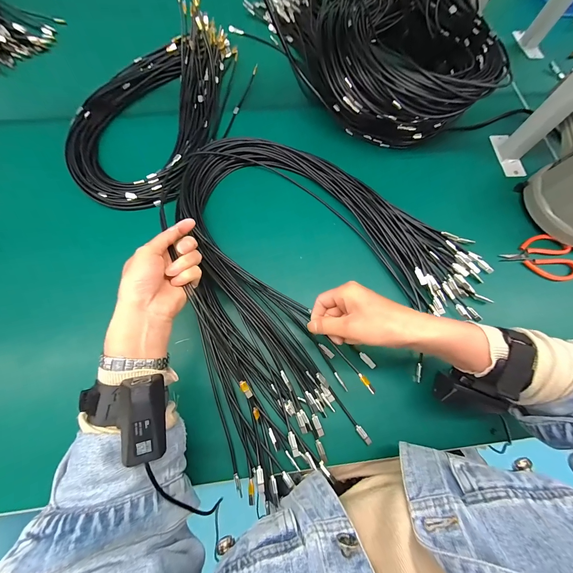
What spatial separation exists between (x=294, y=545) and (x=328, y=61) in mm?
603

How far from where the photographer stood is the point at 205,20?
1.771ft

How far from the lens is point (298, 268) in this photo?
0.439 m

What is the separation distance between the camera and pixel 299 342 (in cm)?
35.3

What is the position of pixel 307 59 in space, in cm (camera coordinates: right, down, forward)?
(4.4, -48.1, 53.7)

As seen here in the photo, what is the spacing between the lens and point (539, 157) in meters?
0.509

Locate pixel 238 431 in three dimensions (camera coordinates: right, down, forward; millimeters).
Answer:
(-62, 186, 325)

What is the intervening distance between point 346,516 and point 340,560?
0.116 feet

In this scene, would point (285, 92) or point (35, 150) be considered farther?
point (35, 150)

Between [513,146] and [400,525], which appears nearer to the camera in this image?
[400,525]

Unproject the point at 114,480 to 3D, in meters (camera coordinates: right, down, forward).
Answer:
(-0.144, 0.163, 0.213)

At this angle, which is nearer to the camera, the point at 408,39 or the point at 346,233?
the point at 346,233

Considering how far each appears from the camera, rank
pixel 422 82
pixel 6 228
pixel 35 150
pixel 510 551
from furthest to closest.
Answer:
pixel 35 150
pixel 6 228
pixel 422 82
pixel 510 551

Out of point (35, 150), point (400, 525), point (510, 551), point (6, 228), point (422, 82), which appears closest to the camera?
point (510, 551)

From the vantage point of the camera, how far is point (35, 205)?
23.47 inches

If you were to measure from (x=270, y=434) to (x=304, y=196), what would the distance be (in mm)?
371

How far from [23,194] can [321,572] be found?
2.779 ft

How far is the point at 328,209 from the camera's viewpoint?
0.437 meters

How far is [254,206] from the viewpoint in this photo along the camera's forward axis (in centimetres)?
44.9

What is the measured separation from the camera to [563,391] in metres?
0.231

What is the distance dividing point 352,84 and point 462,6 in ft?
0.900

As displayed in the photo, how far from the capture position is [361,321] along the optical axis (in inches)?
10.10

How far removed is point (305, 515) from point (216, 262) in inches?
11.65
